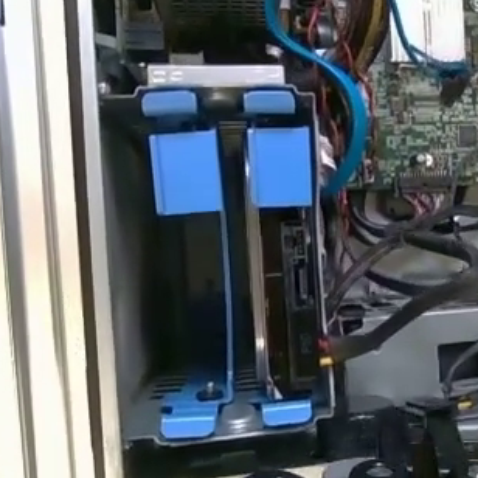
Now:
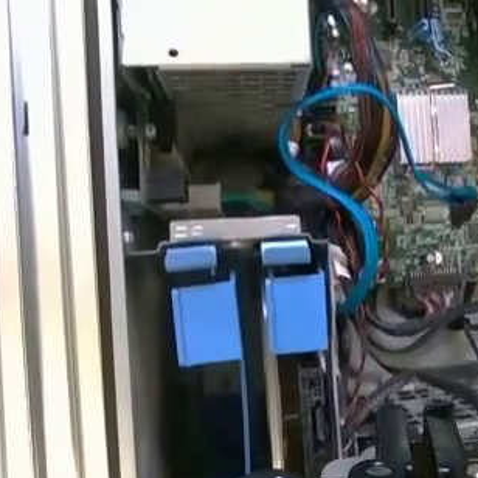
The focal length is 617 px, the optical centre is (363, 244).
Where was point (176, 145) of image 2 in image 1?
[155, 4]
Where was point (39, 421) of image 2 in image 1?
[20, 317]
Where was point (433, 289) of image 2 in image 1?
[423, 191]
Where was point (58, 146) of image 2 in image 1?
[37, 36]
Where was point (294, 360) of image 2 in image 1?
[277, 220]
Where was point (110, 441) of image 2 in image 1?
[85, 284]
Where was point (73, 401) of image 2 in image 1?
[55, 297]
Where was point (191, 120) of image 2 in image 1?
out of view
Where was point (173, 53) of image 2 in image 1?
out of view
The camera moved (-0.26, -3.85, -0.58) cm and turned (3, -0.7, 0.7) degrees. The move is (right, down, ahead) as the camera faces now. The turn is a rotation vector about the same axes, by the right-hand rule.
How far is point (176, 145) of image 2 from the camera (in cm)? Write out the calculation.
Same point in image 1: (155, 4)
Lens distortion: small
Corrected for the turn = (155, 4) rotated by (-3, 0.7, -0.7) degrees = (164, 44)
Shift in y = 44 - 145 = -101 px
Pixels from centre = 44 - 244 = -200 px
Depth = (focal length * move down - pixels from centre * move ahead) / shift = (617 * (-3.85) - (-200) * (-0.58)) / (-101) = (-2375.45 - 116) / (-101) = -2491.45 / (-101) = 24.7 cm
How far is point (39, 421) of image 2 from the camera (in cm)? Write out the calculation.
Same point in image 1: (20, 317)
Lens distortion: small
Corrected for the turn = (20, 317) rotated by (-3, 0.7, -0.7) degrees = (28, 354)
Shift in y = 354 - 421 = -67 px
Pixels from centre = 354 - 244 = 110 px
Depth = (focal length * move down - pixels from centre * move ahead) / shift = (617 * (-3.85) - 110 * (-0.58)) / (-67) = (-2375.45 - (-63.8)) / (-67) = -2311.65 / (-67) = 34.5 cm
